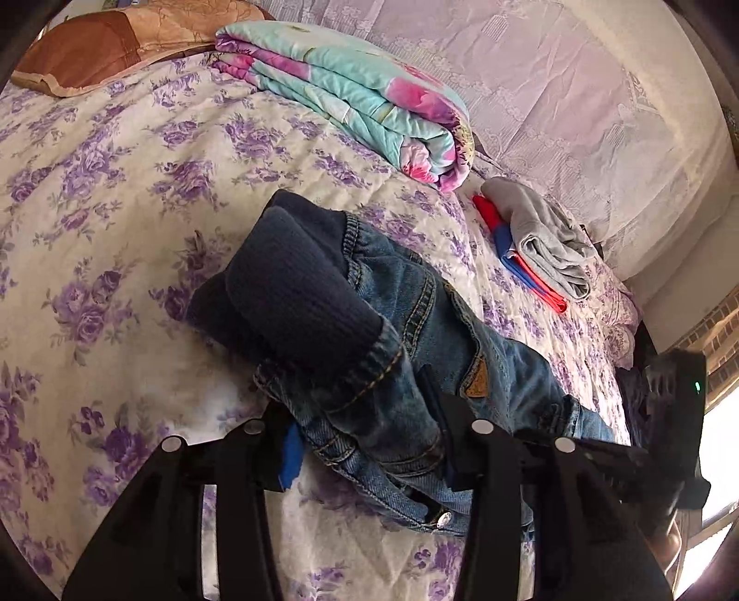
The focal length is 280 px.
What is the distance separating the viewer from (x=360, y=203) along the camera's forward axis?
0.250m

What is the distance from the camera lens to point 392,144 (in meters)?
0.323

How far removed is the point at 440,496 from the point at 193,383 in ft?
0.361

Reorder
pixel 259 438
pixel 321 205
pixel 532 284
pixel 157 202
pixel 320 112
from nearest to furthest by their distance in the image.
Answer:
1. pixel 259 438
2. pixel 157 202
3. pixel 321 205
4. pixel 320 112
5. pixel 532 284

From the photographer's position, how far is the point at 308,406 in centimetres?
9.4

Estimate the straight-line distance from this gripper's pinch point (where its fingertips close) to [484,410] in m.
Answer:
0.073

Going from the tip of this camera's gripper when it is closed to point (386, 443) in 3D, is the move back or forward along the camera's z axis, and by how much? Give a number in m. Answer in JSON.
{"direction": "back", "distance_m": 0.044}

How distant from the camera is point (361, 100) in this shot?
303 millimetres

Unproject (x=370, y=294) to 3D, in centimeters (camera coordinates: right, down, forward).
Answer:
(0.2, -0.4, 12.6)

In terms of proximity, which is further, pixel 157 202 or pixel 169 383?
pixel 157 202

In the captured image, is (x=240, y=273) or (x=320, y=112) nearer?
(x=240, y=273)

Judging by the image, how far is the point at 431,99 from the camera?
0.291 metres

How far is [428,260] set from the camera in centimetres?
24.0

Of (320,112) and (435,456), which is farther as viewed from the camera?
(320,112)

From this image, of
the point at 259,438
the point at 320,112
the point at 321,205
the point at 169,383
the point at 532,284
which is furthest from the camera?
the point at 532,284

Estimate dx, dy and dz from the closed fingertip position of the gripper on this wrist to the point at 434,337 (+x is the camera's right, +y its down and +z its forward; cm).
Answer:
(3.2, -1.9, 0.2)

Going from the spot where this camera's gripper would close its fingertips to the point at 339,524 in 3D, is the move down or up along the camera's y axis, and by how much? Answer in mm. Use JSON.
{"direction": "down", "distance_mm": 60}

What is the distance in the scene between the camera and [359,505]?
4.15 inches

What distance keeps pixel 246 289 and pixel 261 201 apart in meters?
0.118

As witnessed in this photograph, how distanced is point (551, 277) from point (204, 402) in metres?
0.491

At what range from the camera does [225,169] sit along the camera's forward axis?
17.5 cm

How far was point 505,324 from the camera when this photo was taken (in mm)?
300

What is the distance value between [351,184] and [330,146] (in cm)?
6.4

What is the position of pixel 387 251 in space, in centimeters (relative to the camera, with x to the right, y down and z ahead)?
(1.0, -2.7, 14.6)

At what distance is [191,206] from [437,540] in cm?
23.4

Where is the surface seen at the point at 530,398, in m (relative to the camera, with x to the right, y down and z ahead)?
(0.151, 0.088, 0.222)

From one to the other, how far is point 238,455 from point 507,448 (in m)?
0.073
